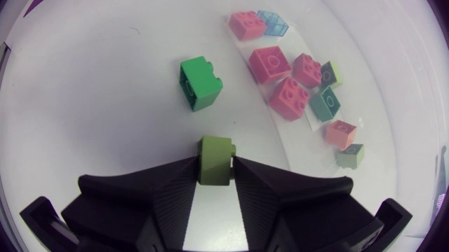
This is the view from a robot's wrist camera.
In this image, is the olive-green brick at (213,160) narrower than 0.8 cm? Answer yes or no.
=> no
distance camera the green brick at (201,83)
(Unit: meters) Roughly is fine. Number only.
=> 0.11
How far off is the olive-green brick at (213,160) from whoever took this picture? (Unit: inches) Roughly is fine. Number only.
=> 4
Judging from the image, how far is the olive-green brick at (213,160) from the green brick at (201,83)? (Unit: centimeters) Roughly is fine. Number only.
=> 5
